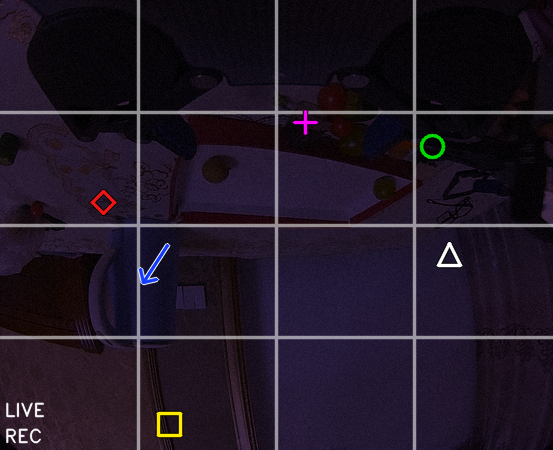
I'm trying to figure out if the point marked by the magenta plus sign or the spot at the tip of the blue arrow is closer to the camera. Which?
The point marked by the magenta plus sign
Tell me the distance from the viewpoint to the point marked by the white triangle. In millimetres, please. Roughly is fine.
1195 mm
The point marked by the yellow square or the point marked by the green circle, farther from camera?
The point marked by the yellow square
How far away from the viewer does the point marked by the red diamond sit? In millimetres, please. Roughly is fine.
341 mm
